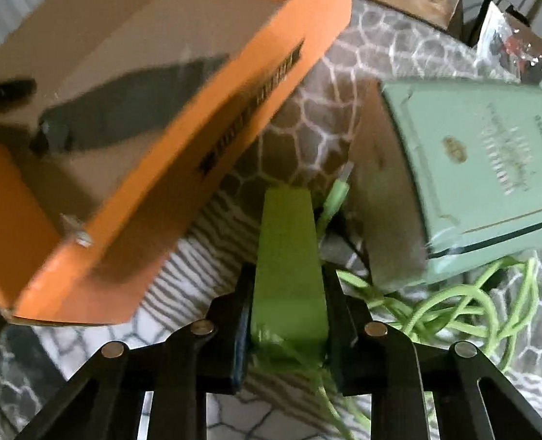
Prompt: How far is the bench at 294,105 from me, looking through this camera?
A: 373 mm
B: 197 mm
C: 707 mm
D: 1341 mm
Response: B

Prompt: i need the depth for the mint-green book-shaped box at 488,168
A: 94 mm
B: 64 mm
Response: A

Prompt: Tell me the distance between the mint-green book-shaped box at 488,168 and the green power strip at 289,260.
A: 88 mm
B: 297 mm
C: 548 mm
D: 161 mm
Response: A

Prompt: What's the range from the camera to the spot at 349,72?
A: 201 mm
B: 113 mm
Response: A

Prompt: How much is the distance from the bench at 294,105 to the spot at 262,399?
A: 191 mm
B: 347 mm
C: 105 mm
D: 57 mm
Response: A

